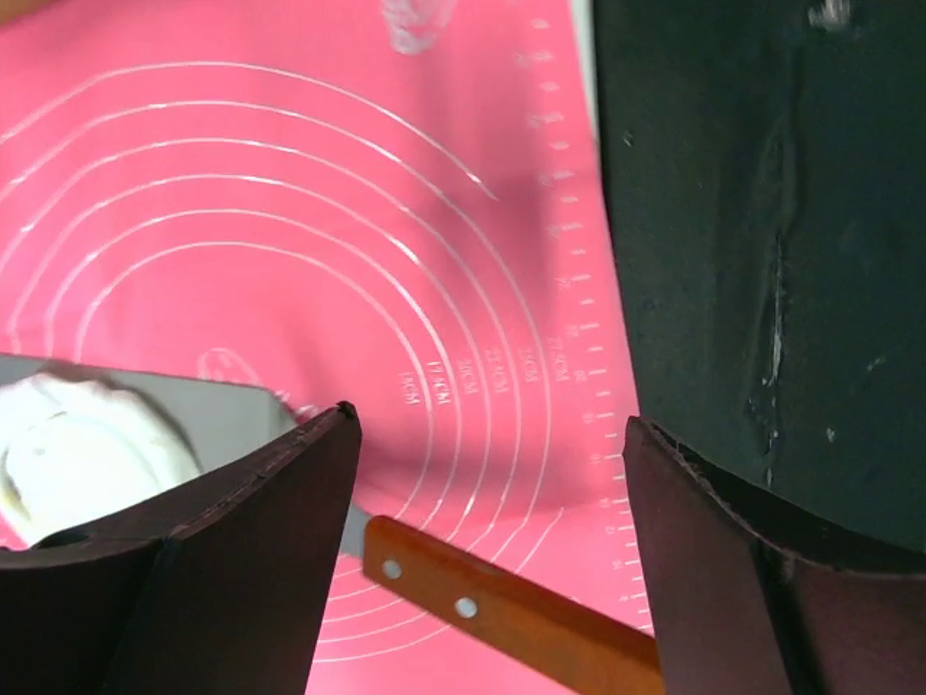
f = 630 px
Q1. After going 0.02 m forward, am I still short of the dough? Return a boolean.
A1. True

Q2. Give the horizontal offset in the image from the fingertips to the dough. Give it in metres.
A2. 0.169 m to the left.

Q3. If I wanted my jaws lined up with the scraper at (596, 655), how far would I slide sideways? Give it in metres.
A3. 0.029 m to the right.

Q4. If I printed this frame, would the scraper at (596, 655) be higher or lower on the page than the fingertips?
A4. Lower.

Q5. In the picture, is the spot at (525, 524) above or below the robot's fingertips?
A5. Below.

